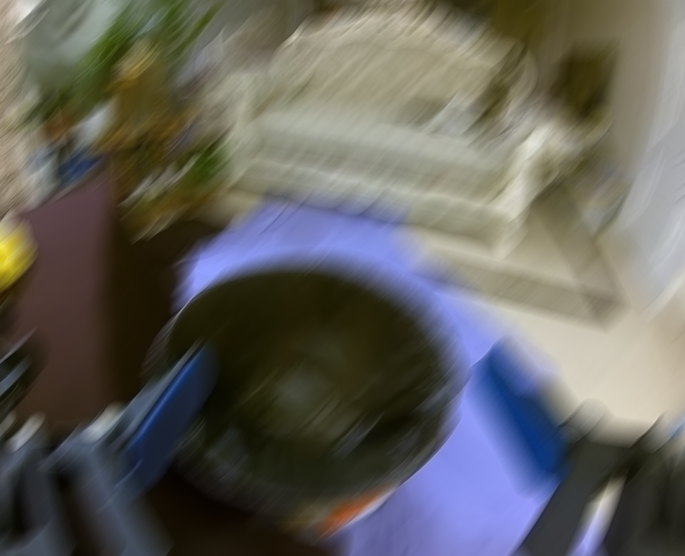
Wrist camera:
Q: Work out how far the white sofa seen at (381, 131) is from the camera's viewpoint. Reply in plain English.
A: The z-distance from the camera to the white sofa seen at (381, 131) is 4.6 feet.
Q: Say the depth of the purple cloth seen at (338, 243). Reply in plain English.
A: The purple cloth seen at (338, 243) sits 4.6 feet from the camera.
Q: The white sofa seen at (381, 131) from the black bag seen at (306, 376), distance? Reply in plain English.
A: The real-world distance between the white sofa seen at (381, 131) and the black bag seen at (306, 376) is approximately 4.2 feet.
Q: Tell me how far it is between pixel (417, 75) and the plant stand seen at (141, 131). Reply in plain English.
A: The direct distance between pixel (417, 75) and the plant stand seen at (141, 131) works out to 5.1 feet.
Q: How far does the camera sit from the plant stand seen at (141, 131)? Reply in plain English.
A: The range from the camera to the plant stand seen at (141, 131) is 3.7 feet.
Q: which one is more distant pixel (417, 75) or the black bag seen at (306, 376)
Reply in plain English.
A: Comparing how far pixel (417, 75) and the black bag seen at (306, 376) are from the camera, the farther is pixel (417, 75).
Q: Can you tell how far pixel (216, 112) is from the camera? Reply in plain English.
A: By my estimate, pixel (216, 112) is 7.6 feet from the camera.
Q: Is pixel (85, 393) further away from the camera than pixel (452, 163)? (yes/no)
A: no
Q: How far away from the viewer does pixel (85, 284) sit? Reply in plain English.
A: Relative to the camera, pixel (85, 284) sits at a depth of 0.7 feet.
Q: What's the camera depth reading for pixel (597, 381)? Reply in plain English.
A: The distance from the camera to pixel (597, 381) comes out to 2.9 feet.
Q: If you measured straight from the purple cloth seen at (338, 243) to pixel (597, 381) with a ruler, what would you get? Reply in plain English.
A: Measured point to point, the purple cloth seen at (338, 243) and pixel (597, 381) are 3.9 feet apart.
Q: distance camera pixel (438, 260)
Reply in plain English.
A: The camera sees pixel (438, 260) at a depth of 4.5 feet.
